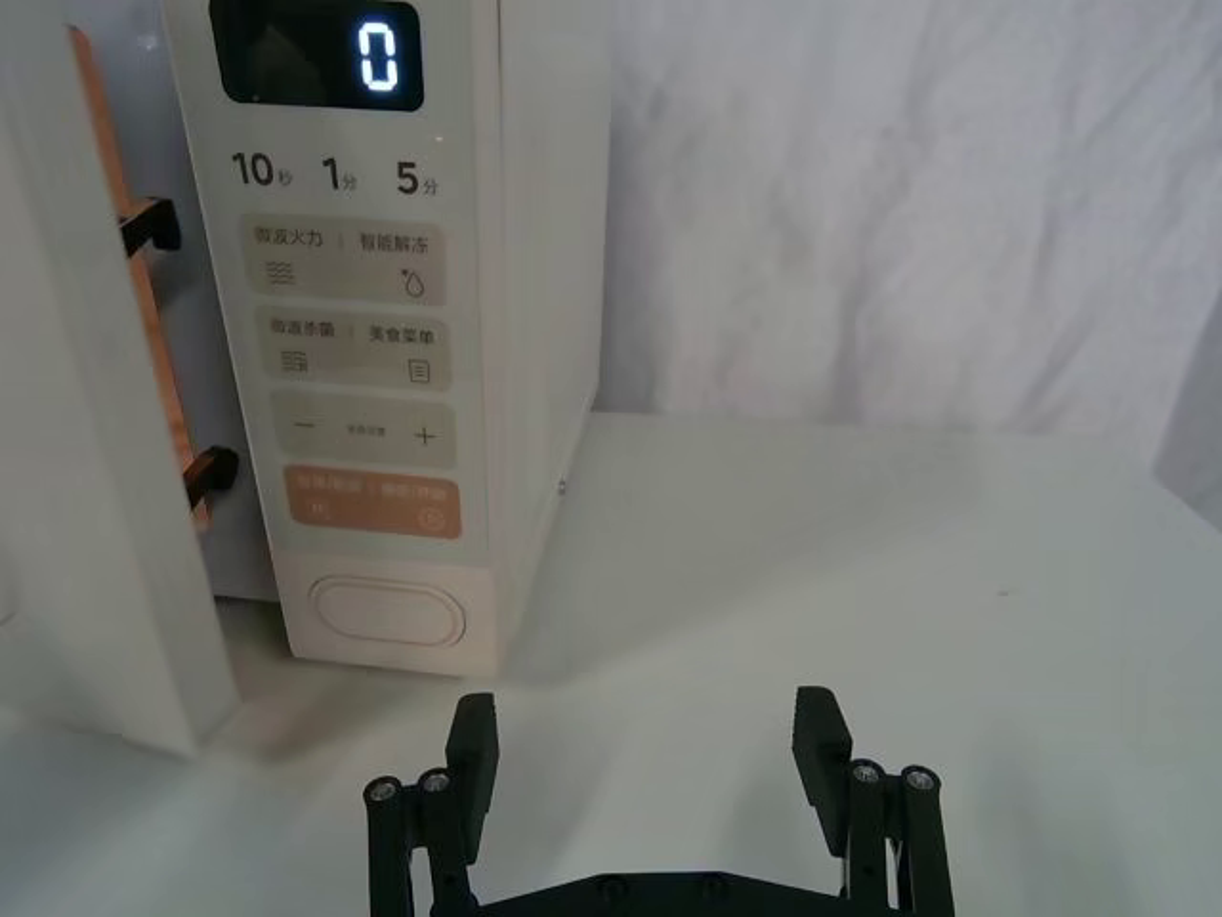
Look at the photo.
Prompt: Figure out the length of the orange rectangular key. Answer in m.
Response: 0.058 m.

Prompt: Figure out the length of the wide cream button. Answer in m.
Response: 0.055 m.

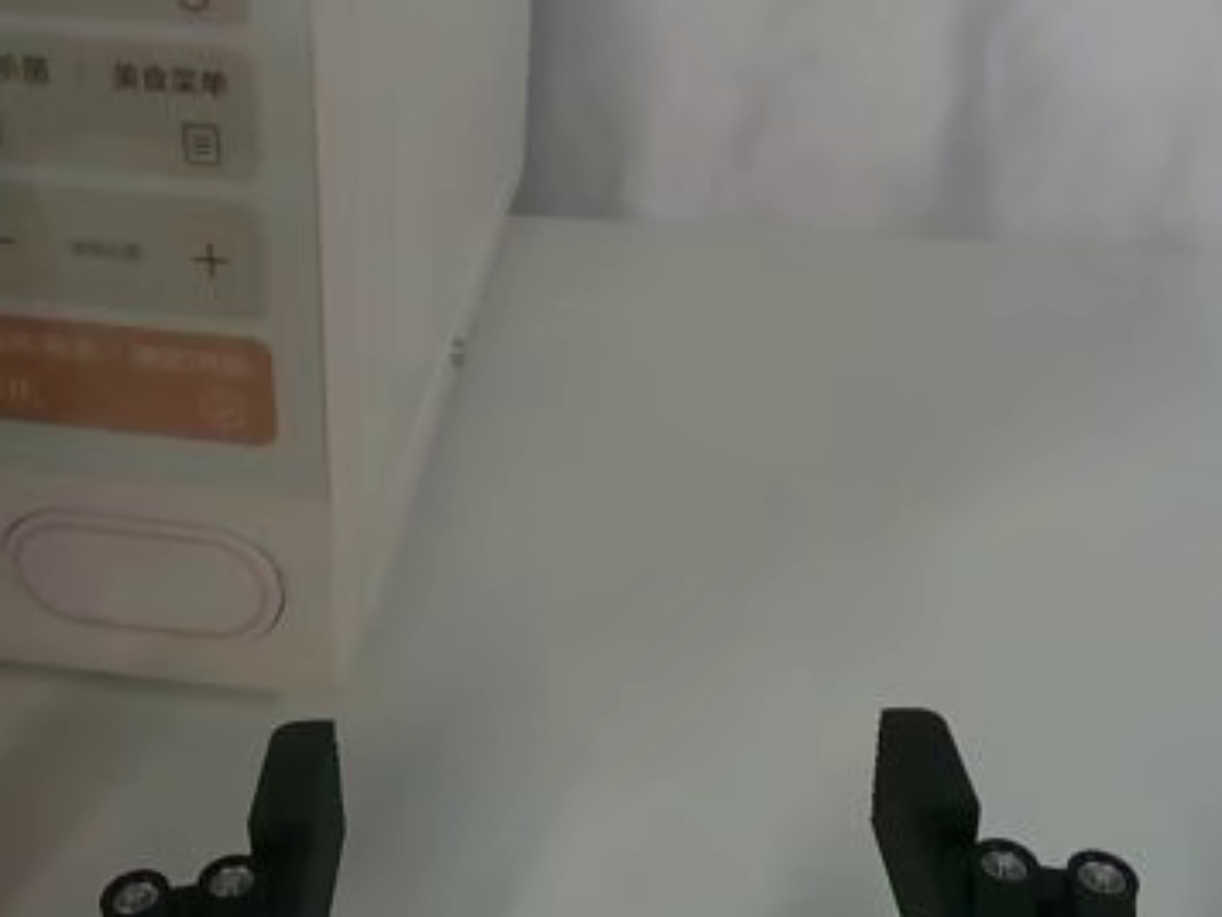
Prompt: Figure out the length of the button. Answer in m.
Response: 0.056 m.

